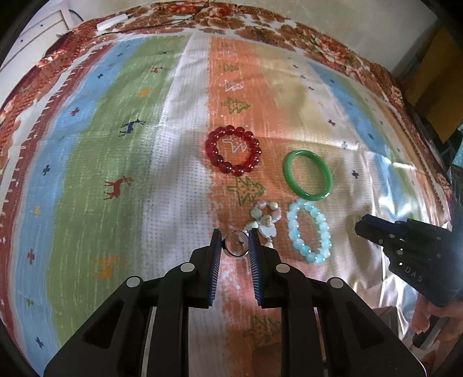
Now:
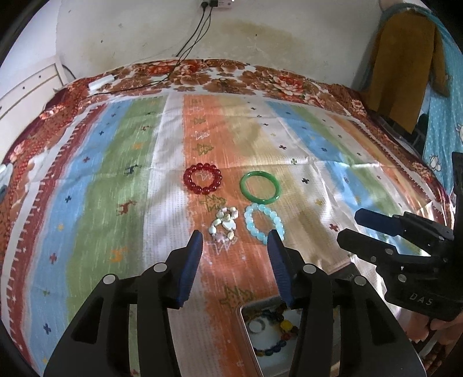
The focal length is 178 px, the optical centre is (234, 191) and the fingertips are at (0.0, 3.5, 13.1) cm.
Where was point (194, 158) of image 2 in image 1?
[223, 117]
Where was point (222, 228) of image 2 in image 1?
[258, 235]
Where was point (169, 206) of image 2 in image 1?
[181, 192]
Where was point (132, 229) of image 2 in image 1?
[125, 227]
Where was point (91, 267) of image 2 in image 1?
[73, 281]
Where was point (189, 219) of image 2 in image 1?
[211, 215]
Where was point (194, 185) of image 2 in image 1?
[222, 160]
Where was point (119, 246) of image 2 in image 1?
[107, 252]
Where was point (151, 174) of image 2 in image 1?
[158, 136]
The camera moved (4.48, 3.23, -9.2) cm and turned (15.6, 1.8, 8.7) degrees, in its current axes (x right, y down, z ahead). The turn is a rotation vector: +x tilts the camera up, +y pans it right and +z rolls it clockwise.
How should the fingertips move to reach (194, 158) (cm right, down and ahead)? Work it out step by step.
In image 1: (223, 117)
Lens distortion: small
With the camera's turn undone = (223, 117) rotated by (-15.6, -1.8, -8.7) degrees = (211, 172)
Disparity in x = 211 - 194 = 17 px
Pixels from centre = 211 - 234 = -23 px
Depth = (focal length * move right - pixels from centre * move ahead) / disparity = (178 * 4.48 - (-23) * (-9.2)) / 17 = (797.44 - 211.6) / 17 = 585.84 / 17 = 34.5 cm
Right of the camera ≈ -8.0 cm
Down from the camera ≈ -6.5 cm
From the fingertips = (right, down, depth) - fingertips = (-8.0, -6.5, 34.5) - (0.0, 3.5, 13.1) = (-8.0, -10.0, 21.4) cm
Between the fingers? no
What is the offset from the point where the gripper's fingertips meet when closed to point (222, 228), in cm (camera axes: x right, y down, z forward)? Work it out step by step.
In image 1: (258, 235)
Lens distortion: small
With the camera's turn undone = (258, 235) rotated by (-15.6, -1.8, -8.7) degrees = (266, 287)
Disparity in y = 287 - 228 = 59 px
Pixels from centre = 287 - 191 = 96 px
Depth = (focal length * move down - pixels from centre * move ahead) / disparity = (178 * 3.23 - 96 * (-9.2)) / 59 = (574.94 - (-883.2)) / 59 = 1458.14 / 59 = 24.7 cm
Right of the camera = (x - centre x) * depth / focal length = (222 - 234) * 24.7 / 178 = -1.7 cm
Down from the camera = (y - centre y) * depth / focal length = (228 - 191) * 24.7 / 178 = 5.1 cm
From the fingertips = (right, down, depth) - fingertips = (-1.7, 5.1, 24.7) - (0.0, 3.5, 13.1) = (-1.7, 1.6, 11.6) cm
Between the fingers? no
